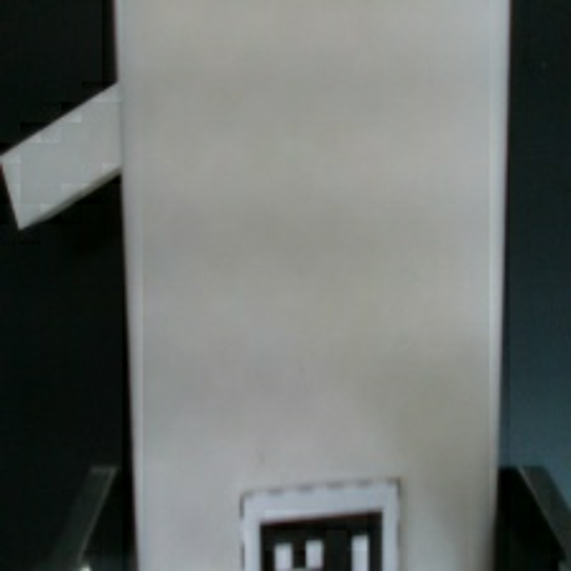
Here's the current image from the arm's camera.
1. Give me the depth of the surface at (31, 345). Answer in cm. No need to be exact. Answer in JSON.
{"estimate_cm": 23}
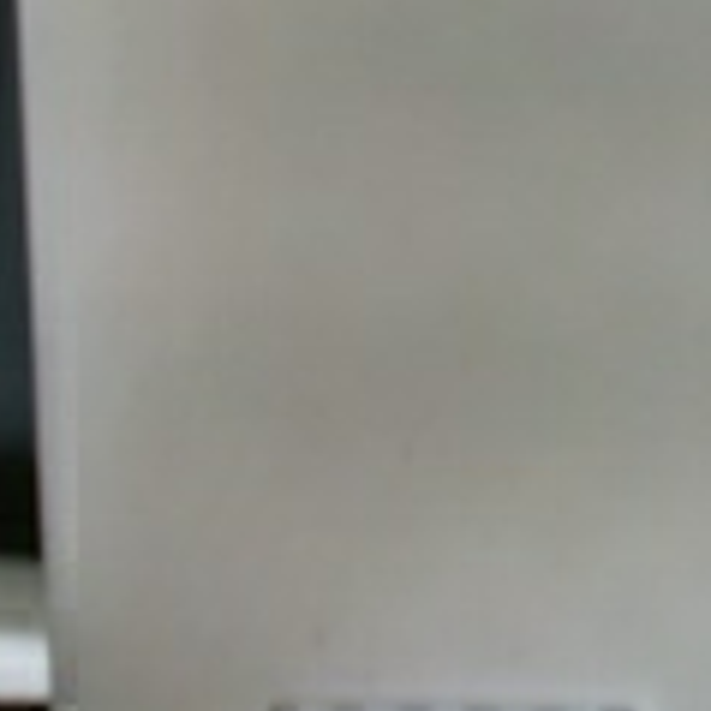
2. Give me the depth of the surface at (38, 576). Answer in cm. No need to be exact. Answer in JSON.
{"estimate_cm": 29}
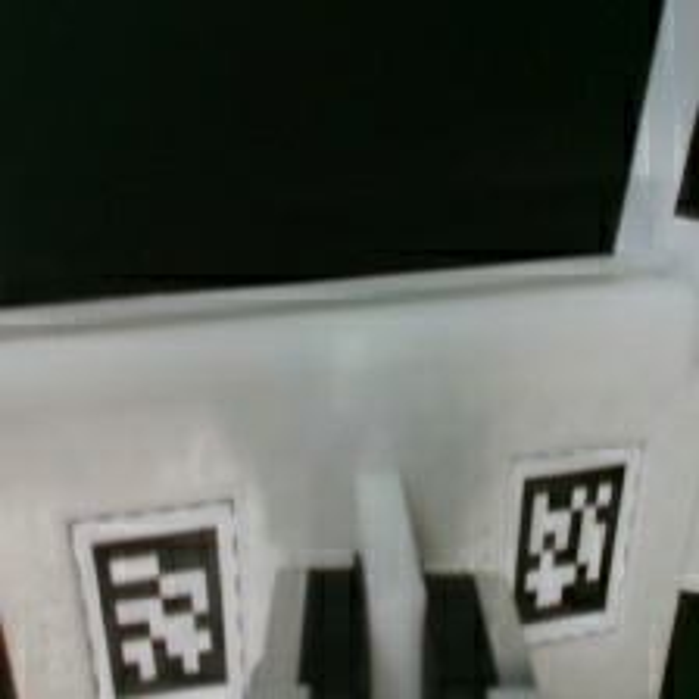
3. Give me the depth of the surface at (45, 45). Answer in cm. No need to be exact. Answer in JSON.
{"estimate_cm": 7}
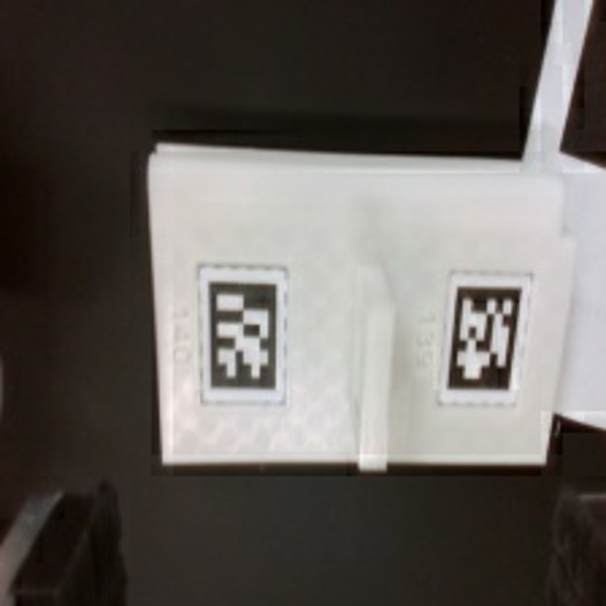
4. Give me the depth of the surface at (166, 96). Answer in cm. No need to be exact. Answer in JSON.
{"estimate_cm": 12}
